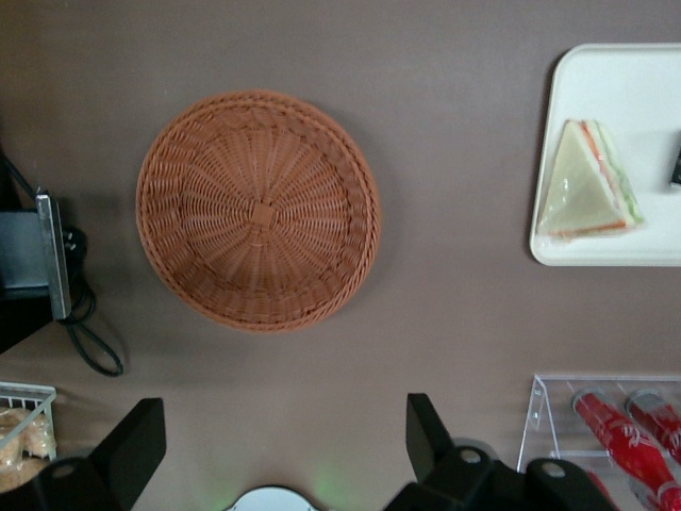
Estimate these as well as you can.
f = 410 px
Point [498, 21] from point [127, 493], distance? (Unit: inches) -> Roughly 22 in
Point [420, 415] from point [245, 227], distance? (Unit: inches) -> Roughly 18 in
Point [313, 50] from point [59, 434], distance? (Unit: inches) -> Roughly 28 in
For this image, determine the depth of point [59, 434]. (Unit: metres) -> Roughly 0.67 m
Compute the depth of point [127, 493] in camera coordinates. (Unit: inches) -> Roughly 5 in
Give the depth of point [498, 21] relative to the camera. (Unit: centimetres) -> Roughly 47 cm
